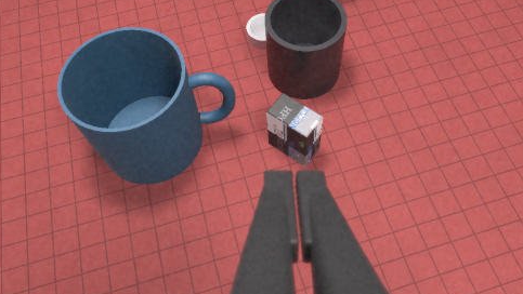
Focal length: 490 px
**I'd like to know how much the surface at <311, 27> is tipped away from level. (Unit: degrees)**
90

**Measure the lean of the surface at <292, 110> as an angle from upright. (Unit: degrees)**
90

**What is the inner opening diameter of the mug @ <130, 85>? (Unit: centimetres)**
8

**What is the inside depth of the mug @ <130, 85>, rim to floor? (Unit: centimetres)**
9

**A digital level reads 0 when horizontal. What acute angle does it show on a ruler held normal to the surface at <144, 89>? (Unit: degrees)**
1

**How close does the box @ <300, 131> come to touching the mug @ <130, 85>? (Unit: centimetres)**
3

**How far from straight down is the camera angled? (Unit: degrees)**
27

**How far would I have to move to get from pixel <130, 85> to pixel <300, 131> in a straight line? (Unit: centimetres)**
16

